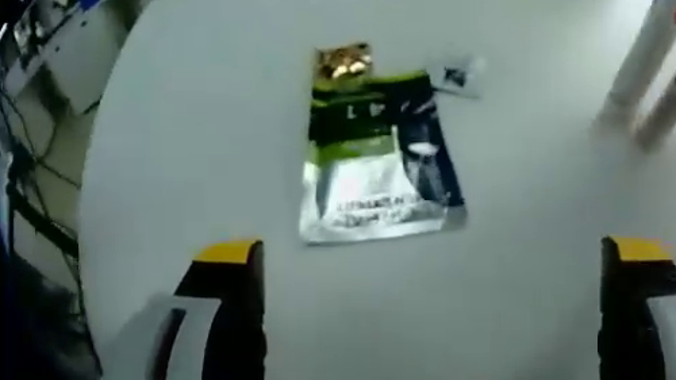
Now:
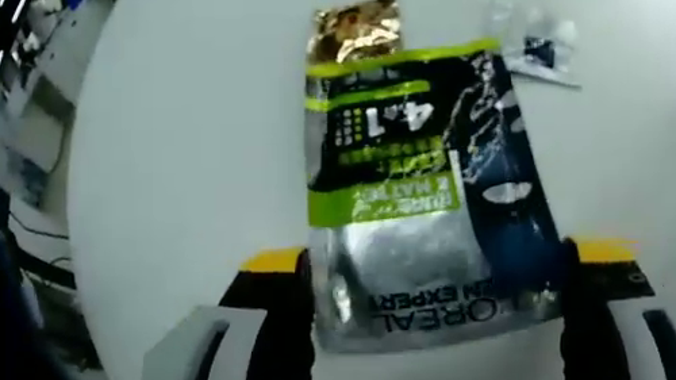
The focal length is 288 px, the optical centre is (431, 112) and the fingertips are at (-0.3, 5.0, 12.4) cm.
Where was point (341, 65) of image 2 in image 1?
[333, 82]
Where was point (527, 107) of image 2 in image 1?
[442, 108]
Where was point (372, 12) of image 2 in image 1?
[354, 52]
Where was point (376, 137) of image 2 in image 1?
[351, 119]
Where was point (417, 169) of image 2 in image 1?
[372, 136]
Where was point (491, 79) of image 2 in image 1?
[422, 92]
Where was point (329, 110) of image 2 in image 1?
[324, 106]
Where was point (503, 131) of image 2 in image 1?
[426, 120]
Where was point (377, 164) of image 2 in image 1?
[349, 134]
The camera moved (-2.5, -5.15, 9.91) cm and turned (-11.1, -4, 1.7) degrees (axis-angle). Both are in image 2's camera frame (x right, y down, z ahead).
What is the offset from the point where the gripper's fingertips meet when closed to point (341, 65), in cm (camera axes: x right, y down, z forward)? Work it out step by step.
Match in image 1: (333, 82)
Lens distortion: small
Corrected for the turn = (333, 82) rotated by (11.1, 4, -1.7) degrees = (350, 28)
Parallax in y = 28 - 65 = -37 px
Pixels from centre = 28 - 112 = -84 px
Depth = (focal length * move down - pixels from centre * move ahead) / parallax = (288 * (-5.15) - (-84) * 9.91) / (-37) = (-1483.2 - (-832.44)) / (-37) = -650.76 / (-37) = 17.6 cm
Right of the camera: about -5.7 cm
Down from the camera: about -3.0 cm
Offset = (right, down, depth) - fingertips = (-5.7, -3.0, 17.6) - (-0.3, 5.0, 12.4) = (-5.4, -8.0, 5.2) cm
Between the fingers? no
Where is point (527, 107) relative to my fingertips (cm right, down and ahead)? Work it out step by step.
Match in image 1: (442, 108)
Lens distortion: too large to triangulate
Depth by eye: about 15.4 cm
Right of the camera: about 5.4 cm
Down from the camera: about -0.3 cm
Offset = (right, down, depth) - fingertips = (5.4, -0.3, 15.4) - (-0.3, 5.0, 12.4) = (5.7, -5.3, 3.0) cm
Between the fingers? no
